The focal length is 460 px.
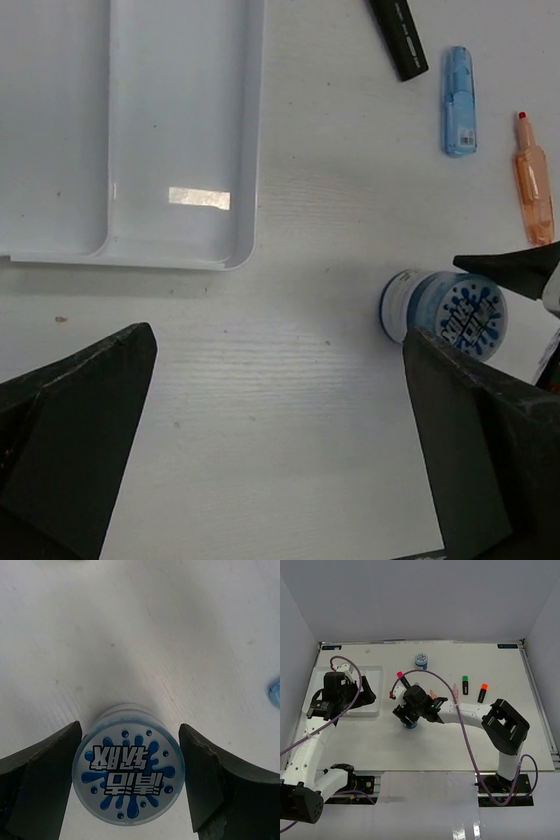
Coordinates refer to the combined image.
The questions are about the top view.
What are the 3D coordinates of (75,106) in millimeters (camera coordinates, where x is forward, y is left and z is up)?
(286, 127, 107)

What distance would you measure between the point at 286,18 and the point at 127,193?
0.168 meters

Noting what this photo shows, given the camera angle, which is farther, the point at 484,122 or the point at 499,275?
the point at 484,122

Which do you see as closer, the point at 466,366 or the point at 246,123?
the point at 466,366

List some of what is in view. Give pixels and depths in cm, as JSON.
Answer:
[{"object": "orange marker", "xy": [532, 175], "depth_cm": 38.5}, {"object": "tray", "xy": [104, 115], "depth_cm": 29.1}, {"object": "jar", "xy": [444, 314], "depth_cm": 29.7}, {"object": "blue marker", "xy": [459, 83], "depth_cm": 35.7}]

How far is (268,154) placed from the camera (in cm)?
32.8

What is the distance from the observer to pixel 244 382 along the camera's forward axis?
1.095ft

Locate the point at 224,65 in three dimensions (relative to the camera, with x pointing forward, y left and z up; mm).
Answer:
(312, 38, 145)

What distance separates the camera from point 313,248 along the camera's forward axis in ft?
1.124

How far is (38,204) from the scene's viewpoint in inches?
11.19

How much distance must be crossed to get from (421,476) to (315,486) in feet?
0.322

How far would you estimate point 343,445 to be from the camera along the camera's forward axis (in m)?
0.361

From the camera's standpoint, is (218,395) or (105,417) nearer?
(105,417)

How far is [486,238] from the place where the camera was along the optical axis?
1.275 ft

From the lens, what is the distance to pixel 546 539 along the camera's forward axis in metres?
0.068

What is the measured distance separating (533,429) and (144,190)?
279mm

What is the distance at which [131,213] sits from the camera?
301mm

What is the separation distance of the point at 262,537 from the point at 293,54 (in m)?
0.360
